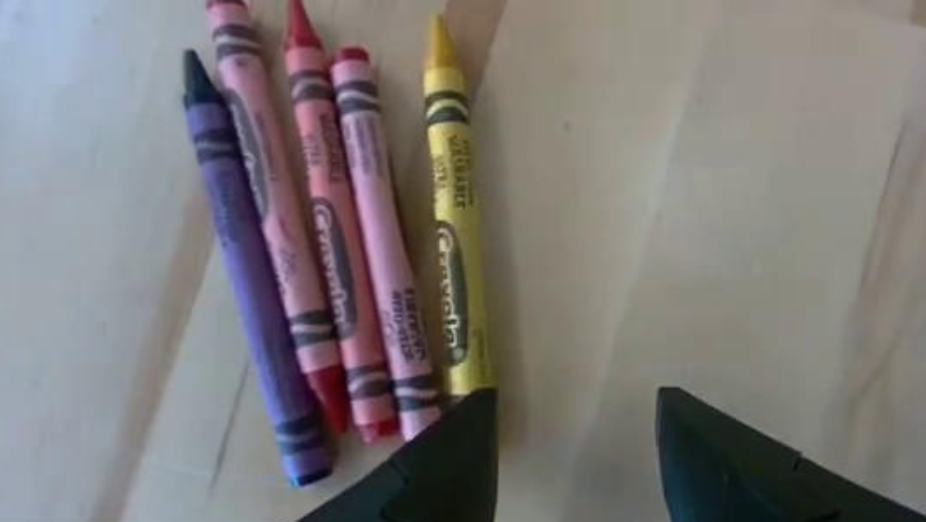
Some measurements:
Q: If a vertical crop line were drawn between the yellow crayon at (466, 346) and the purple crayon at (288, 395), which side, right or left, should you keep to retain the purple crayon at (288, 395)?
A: left
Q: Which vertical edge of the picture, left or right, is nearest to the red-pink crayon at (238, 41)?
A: left
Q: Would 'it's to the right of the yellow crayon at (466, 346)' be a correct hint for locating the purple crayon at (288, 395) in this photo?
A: no
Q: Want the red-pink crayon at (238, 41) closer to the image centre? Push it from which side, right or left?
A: left
